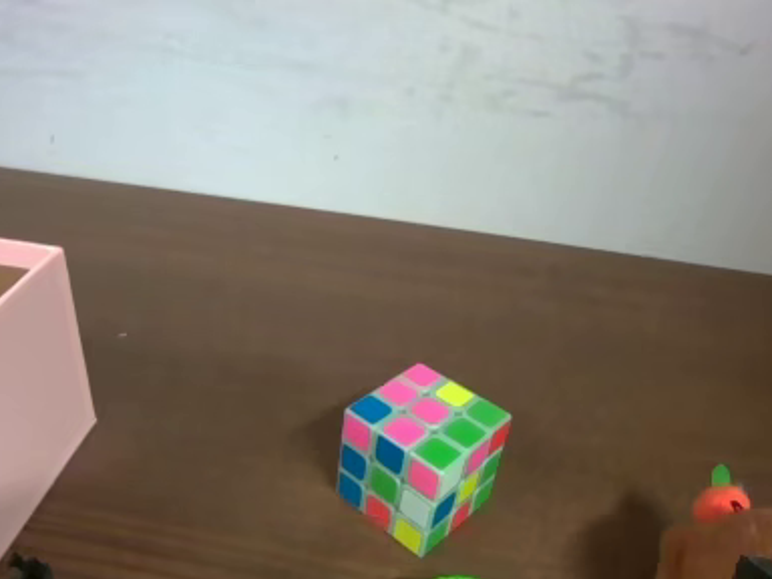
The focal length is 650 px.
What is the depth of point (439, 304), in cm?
49.2
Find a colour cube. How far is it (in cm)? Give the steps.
Location: (427, 433)
Edges: (370, 518), (465, 388)
Size in the image = √((465 − 370)² + (518 − 388)²) = 161 px
Physical size ≈ 7.6 cm
Depth = focal length × physical size ÷ size in the image = 650 × 7.6 ÷ 161 = 30.7 cm
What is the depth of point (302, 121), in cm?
56.6
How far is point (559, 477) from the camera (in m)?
0.354
